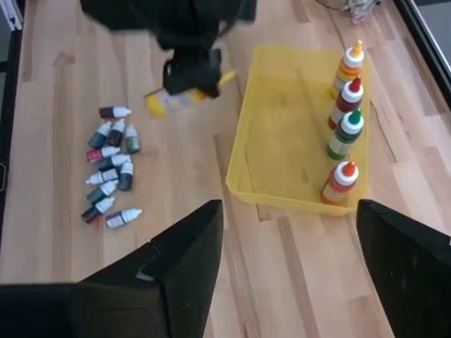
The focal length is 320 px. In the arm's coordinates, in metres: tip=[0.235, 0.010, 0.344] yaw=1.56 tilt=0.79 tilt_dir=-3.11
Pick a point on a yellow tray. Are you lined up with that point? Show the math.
Yellow tray: pixel (282, 164)
Spot straight below the gripper: (283, 285)
Gap right in the picture ≈ 0.002 m
Gap up in the picture ≈ 0.177 m
Picture right, in the arm's axes = (cos(yaw), sin(yaw)) = (cos(1.56), sin(1.56)) = (0.011, 1.000)
Picture up, in the arm's axes = (-sin(yaw), cos(yaw)) = (-1.000, 0.011)
Move = gap right × picture right + gap up × picture up = 0.002 × (0.011, 1.000) + 0.177 × (-1.000, 0.011) = (-0.177, 0.004) m
New position = tip + move = (0.235, 0.010) + (-0.177, 0.004) = (0.058, 0.014) m
Distance to move = √((-0.177)² + 0.004²) = 0.177 m
Lined up (within 0.02 m)? 0.177 ≥ 0.02, so no
